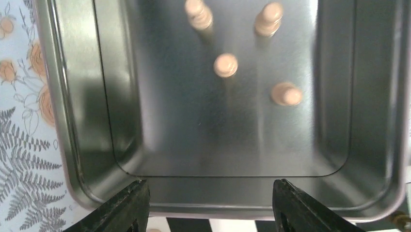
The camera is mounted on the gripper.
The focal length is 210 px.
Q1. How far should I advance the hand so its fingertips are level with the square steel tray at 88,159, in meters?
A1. 0.043 m

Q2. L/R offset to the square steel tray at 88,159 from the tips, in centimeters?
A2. 8.3 cm to the left

